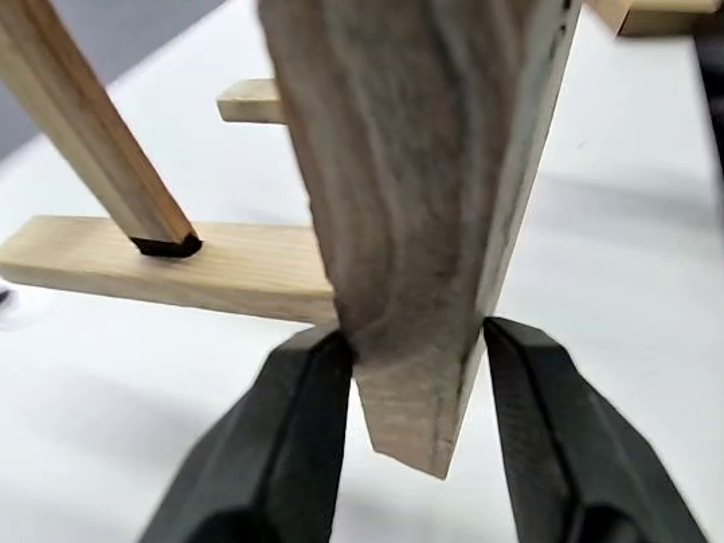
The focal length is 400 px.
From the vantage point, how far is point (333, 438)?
79mm

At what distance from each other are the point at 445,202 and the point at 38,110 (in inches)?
4.13

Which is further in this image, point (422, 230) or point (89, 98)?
point (89, 98)

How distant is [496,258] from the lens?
0.074m

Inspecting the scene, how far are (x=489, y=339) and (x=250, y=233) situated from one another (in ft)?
0.273

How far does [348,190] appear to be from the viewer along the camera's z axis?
0.069 m

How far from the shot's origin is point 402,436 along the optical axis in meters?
0.127

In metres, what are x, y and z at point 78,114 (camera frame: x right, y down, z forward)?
(-0.069, -0.038, 0.110)

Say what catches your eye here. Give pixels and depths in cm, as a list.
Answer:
- crossbar [161, 265]: 13.4 cm

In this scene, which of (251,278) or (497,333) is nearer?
(497,333)

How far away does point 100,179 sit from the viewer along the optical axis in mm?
120

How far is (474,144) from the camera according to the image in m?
0.058

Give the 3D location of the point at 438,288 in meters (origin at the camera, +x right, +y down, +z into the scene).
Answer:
(0.014, 0.003, 0.075)

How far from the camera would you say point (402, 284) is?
76mm

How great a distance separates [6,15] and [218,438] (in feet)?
0.327

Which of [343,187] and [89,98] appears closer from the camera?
[343,187]

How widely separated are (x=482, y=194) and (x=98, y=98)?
0.335 feet

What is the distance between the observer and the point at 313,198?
7.2 cm
